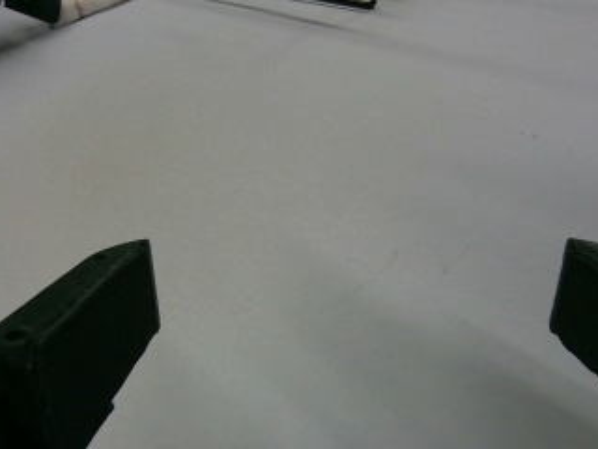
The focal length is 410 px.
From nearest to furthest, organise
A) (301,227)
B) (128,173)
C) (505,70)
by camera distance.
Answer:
1. (301,227)
2. (505,70)
3. (128,173)

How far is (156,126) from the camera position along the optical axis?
0.25 meters

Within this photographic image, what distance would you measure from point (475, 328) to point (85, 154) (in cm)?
23.3

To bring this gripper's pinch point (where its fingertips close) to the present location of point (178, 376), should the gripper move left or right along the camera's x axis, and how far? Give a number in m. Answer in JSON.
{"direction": "left", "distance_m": 0.056}

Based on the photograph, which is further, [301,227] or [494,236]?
[301,227]

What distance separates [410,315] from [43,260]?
173mm

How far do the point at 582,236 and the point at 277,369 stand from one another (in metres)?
0.11

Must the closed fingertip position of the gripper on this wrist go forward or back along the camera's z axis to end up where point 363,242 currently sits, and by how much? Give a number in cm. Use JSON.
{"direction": "forward", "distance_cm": 4.6}

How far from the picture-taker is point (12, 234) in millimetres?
218

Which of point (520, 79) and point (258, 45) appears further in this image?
point (258, 45)

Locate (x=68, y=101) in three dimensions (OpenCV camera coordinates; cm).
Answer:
(-16.5, -8.8, 29.5)

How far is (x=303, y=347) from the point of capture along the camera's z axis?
138mm

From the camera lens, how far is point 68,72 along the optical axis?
0.33m

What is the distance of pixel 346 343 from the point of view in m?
0.14

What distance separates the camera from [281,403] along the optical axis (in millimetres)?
129

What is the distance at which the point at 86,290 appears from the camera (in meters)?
0.07

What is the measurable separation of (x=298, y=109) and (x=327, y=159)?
0.05 metres

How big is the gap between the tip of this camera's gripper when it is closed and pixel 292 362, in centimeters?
4.9

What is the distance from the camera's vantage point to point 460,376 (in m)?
0.12

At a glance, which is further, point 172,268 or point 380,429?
point 172,268

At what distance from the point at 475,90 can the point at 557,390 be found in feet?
0.46

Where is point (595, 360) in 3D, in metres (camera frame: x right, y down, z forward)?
(0.057, 0.026, 0.076)

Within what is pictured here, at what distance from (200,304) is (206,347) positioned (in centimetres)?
1.8

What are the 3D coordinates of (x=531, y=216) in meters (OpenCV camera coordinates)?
(0.085, -0.003, 0.145)

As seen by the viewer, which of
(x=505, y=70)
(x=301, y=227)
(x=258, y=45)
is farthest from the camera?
(x=258, y=45)

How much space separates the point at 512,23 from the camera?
0.22 metres

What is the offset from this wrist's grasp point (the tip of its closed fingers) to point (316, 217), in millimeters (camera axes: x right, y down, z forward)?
(-6, -9, 59)
